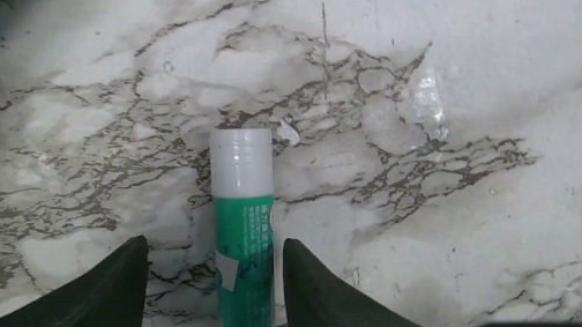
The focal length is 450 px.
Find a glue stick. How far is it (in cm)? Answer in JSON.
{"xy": [246, 257], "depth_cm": 13.9}
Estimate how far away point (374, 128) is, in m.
0.159
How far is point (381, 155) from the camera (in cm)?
16.0
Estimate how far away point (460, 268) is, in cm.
16.7
